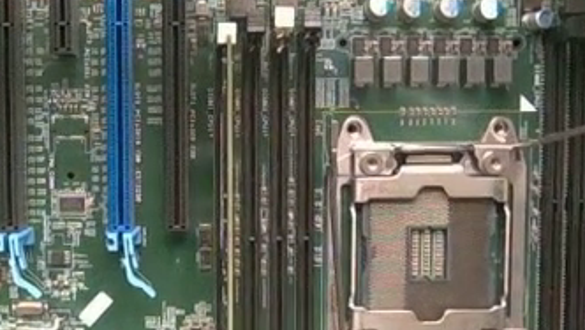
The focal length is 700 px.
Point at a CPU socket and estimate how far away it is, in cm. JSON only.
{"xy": [423, 217], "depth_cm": 26.2}
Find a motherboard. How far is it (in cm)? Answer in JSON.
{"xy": [369, 239], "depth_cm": 26.3}
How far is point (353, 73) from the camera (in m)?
0.26
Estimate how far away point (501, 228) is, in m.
0.26
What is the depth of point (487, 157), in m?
0.26
